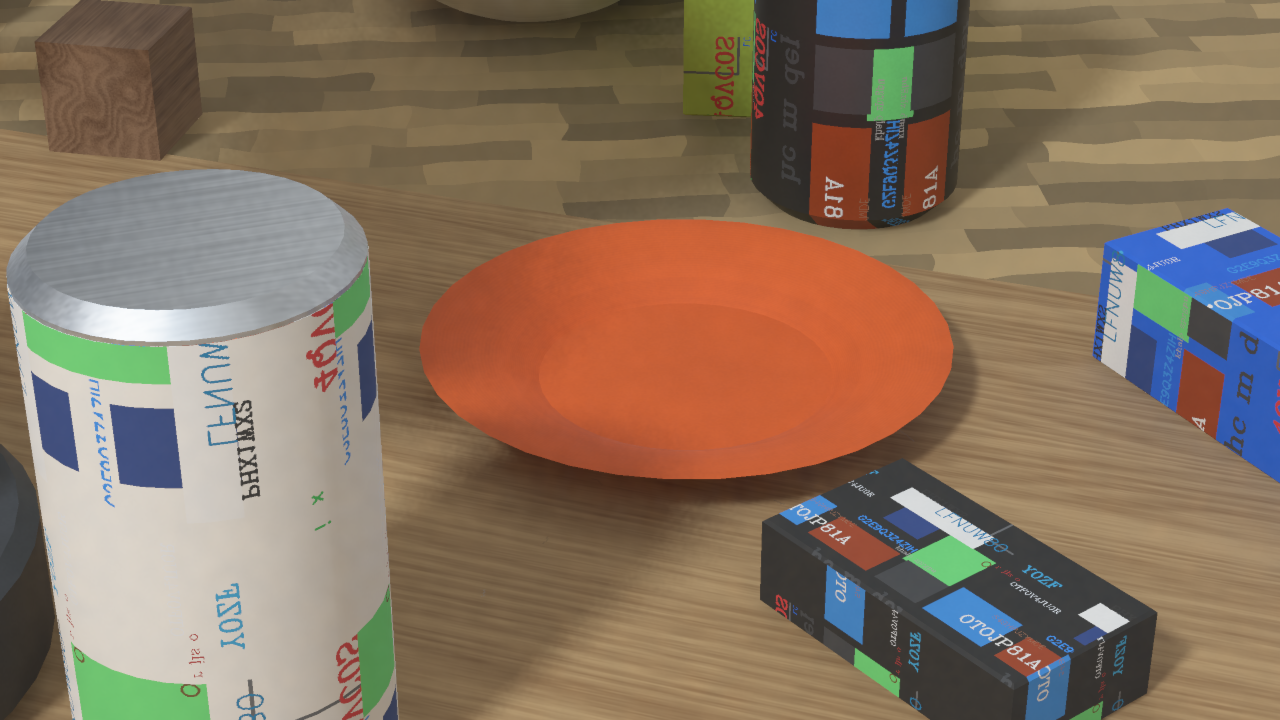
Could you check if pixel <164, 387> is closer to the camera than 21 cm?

no

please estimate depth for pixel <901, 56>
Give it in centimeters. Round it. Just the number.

68

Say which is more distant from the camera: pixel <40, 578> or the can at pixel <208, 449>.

pixel <40, 578>

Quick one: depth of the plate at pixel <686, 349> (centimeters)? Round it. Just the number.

64

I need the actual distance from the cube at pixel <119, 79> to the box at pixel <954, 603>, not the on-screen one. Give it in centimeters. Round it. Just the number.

36

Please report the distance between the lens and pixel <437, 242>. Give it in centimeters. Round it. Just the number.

70

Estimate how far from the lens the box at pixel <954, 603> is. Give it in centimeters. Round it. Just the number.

50

